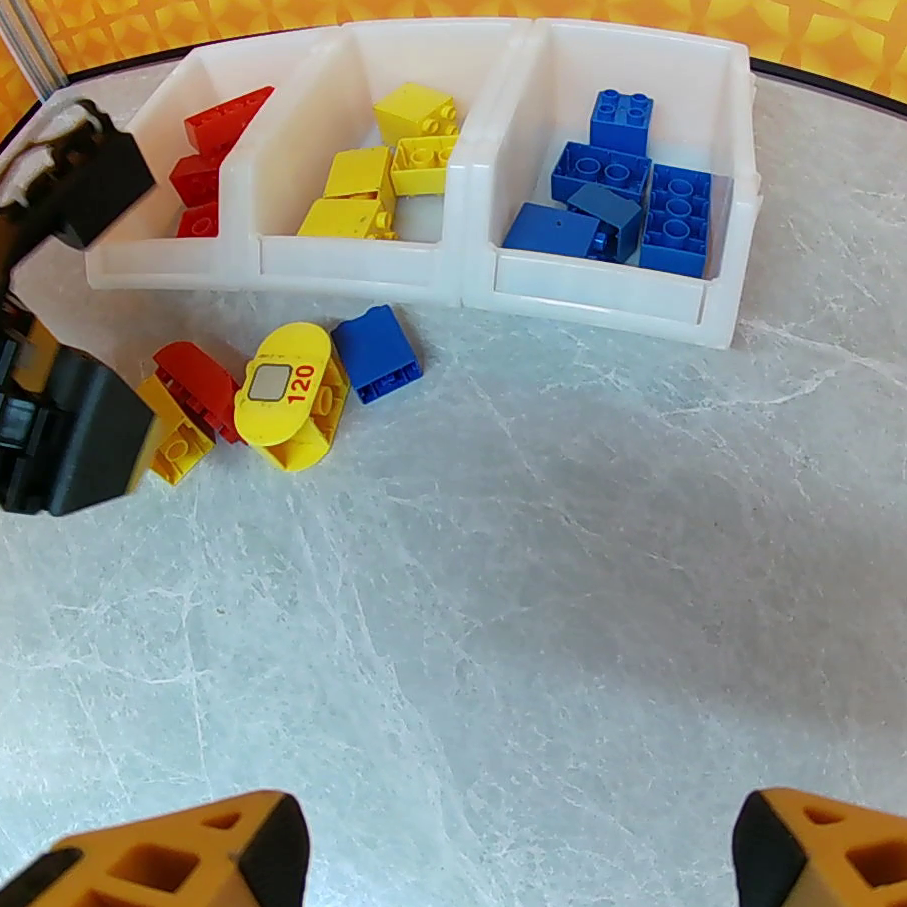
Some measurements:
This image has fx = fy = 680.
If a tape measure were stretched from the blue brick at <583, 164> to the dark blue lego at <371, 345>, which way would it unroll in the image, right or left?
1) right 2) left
2
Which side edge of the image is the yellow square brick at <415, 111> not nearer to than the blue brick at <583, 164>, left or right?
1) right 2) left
1
